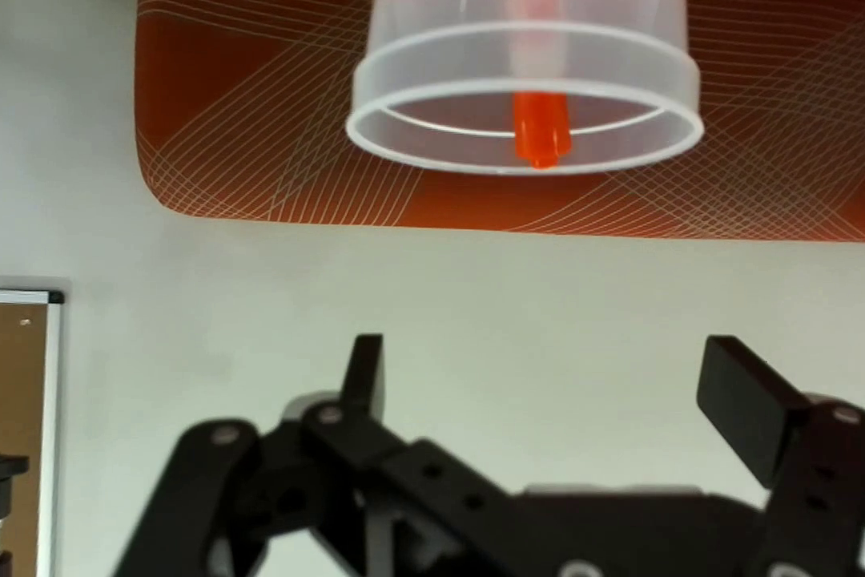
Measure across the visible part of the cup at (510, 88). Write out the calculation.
Actual size ~ 8.0 cm
Edges: (352, 88), (699, 88)
Apparent size = 699 - 352 = 347 px
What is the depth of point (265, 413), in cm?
101.7
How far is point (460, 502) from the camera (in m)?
0.085
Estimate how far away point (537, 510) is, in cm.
8.6
